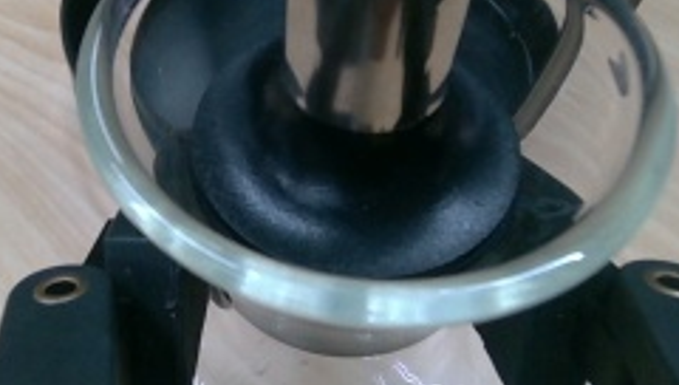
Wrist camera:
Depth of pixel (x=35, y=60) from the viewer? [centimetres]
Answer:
30.0
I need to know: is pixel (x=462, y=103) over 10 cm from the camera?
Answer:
Nope.
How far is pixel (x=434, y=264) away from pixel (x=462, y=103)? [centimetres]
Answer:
2.0
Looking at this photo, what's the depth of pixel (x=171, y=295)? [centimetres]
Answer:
7.4
